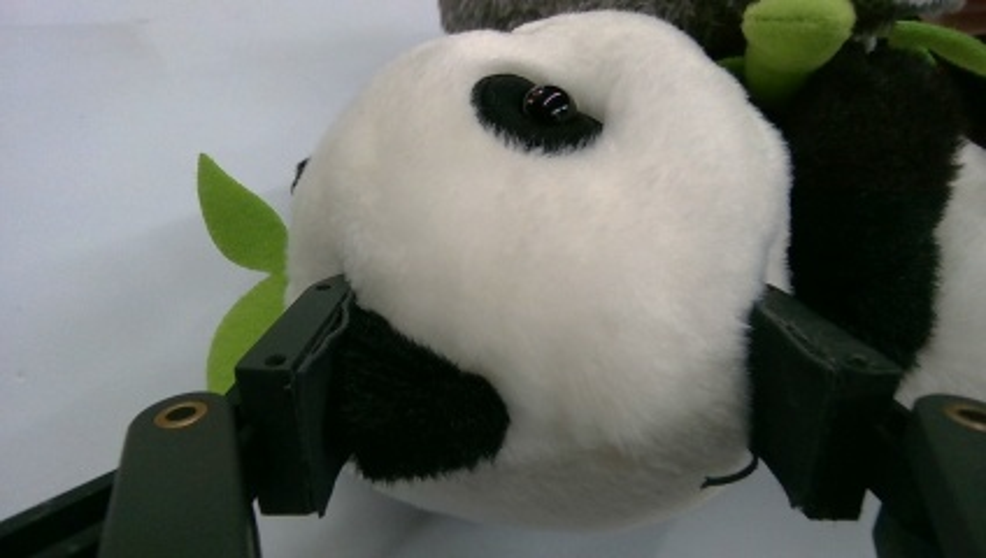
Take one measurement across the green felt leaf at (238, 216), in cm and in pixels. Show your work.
Actual size ≈ 2.3 cm
Opposite edges: (217, 244), (255, 197)
Size in pixels = √((255 - 217)² + (244 - 197)²) = 60 px
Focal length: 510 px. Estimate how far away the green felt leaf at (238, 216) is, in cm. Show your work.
Distance from the camera = focal length × actual size / size in pixels = 510 × 2.3 / 60 = 19.6 cm
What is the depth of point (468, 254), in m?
0.083
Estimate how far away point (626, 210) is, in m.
0.076
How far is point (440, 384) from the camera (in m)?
0.078
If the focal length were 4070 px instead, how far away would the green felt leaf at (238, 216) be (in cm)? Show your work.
Distance from the camera = focal length × actual size / size in pixels = 4070 × 2.3 / 60 = 156.0 cm
